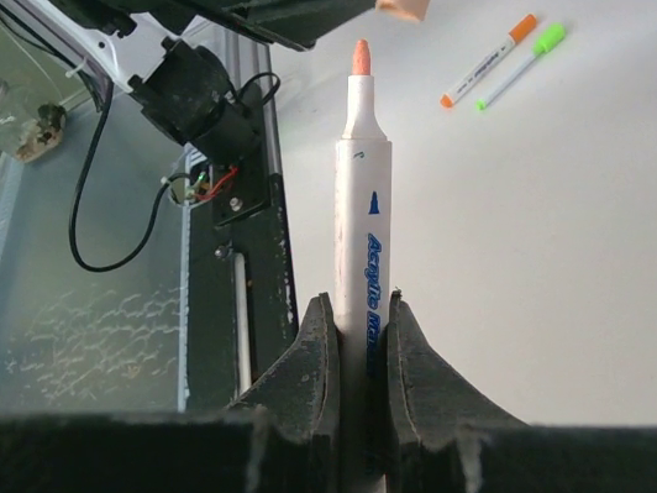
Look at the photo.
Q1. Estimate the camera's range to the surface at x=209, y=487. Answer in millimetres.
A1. 32 mm.

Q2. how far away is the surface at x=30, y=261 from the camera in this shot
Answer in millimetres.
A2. 750 mm.

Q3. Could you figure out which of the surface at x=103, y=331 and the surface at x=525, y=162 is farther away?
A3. The surface at x=103, y=331.

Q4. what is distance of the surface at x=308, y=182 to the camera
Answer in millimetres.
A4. 558 mm.

